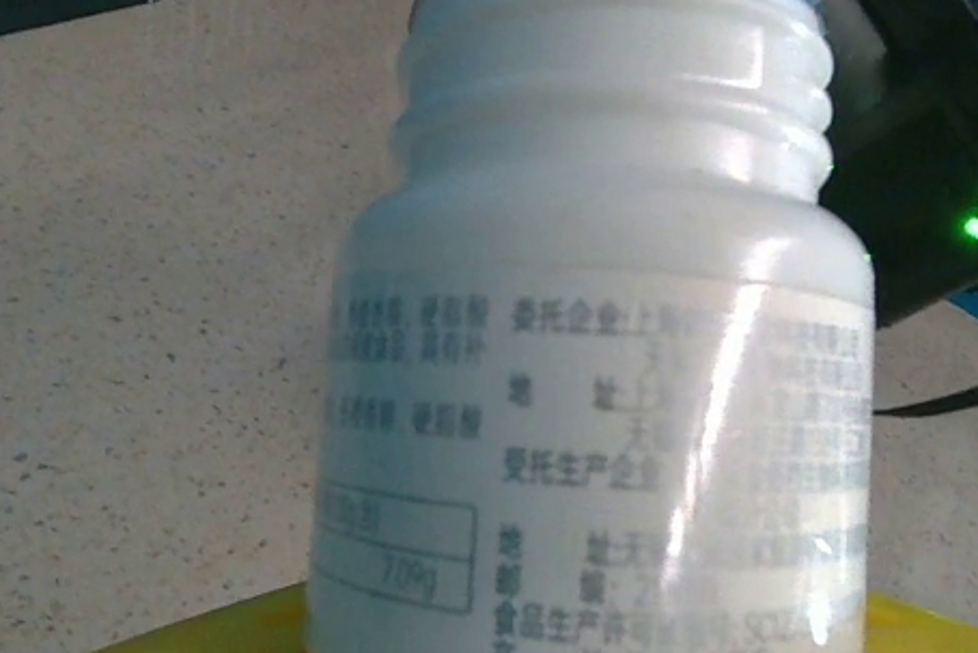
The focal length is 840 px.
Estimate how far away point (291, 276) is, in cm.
42.5
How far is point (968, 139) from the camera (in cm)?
21.8
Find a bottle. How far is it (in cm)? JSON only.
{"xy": [587, 589], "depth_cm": 5.2}
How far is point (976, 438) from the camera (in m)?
0.51
